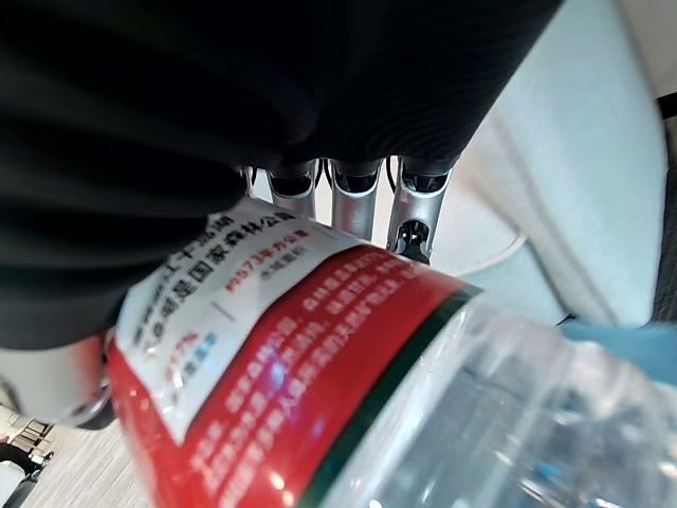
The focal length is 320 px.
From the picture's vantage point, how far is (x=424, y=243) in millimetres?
128

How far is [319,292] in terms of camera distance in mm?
67

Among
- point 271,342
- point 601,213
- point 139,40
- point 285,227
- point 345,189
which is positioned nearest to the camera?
point 139,40

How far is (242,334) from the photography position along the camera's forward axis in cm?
6.3

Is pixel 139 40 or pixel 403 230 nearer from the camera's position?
pixel 139 40

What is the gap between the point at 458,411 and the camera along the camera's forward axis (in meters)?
0.059

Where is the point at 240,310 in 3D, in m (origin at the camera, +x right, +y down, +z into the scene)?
(-0.018, 0.009, 0.066)

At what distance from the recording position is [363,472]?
5.3 centimetres

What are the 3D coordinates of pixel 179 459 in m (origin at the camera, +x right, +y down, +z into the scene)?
(-0.029, 0.038, 0.062)

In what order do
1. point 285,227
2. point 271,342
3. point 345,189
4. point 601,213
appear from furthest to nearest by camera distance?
point 601,213 → point 345,189 → point 285,227 → point 271,342

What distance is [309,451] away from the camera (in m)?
0.054

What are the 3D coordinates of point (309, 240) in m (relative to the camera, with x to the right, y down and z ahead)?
(-0.005, -0.006, 0.078)

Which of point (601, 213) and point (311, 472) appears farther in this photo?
point (601, 213)

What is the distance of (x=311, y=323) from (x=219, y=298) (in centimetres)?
2.1

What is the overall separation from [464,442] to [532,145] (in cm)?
28.3

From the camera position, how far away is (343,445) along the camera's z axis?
0.054 meters

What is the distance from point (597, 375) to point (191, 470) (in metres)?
0.082

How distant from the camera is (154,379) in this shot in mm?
66

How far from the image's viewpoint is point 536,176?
10.59 inches

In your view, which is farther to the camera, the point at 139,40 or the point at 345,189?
the point at 345,189

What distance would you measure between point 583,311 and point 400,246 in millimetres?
374

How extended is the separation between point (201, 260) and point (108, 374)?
0.121ft

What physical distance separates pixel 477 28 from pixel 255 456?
78 mm
